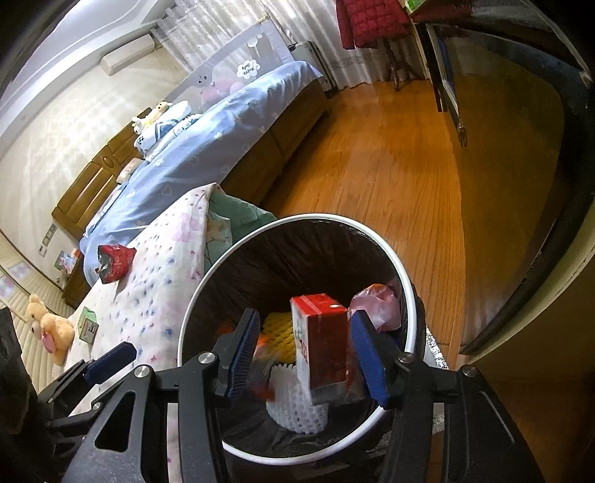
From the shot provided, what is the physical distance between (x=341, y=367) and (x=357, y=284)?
3.53 inches

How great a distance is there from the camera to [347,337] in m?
0.158

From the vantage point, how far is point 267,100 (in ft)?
3.067

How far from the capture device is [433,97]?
1.105m

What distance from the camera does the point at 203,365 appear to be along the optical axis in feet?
0.229

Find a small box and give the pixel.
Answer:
[89, 327]

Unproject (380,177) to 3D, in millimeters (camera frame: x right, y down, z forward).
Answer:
(326, -324, 878)

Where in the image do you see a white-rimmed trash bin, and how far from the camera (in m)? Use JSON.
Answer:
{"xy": [308, 216], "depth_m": 0.195}

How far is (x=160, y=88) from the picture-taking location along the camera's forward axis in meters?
1.954

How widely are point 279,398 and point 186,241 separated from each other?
21.8cm

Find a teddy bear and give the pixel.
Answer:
[48, 327]

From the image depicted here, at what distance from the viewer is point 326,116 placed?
4.930ft

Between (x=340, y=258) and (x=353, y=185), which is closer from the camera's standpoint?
(x=340, y=258)

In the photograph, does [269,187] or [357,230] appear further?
[269,187]

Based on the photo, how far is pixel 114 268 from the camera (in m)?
0.271

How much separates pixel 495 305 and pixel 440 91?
0.996 meters

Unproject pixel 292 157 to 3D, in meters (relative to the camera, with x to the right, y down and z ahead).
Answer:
(-0.059, -0.586, 1.289)

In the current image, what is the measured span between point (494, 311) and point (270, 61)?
1936mm

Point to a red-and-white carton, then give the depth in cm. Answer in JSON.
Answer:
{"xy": [319, 352], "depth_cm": 15.2}

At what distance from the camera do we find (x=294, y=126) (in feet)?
3.812

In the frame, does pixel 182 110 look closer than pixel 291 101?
No

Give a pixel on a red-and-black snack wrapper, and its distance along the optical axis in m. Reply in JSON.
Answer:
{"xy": [113, 262], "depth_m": 0.269}
